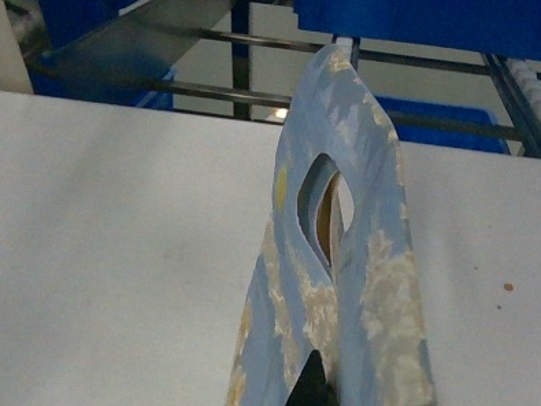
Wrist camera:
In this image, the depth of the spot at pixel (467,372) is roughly 249 mm.
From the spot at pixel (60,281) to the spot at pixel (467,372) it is 205 mm.
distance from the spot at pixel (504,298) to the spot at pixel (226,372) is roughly 149 mm
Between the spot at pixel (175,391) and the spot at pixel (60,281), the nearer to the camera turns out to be the spot at pixel (175,391).
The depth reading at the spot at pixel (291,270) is 144 mm.
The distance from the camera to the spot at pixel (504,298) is 281 mm.
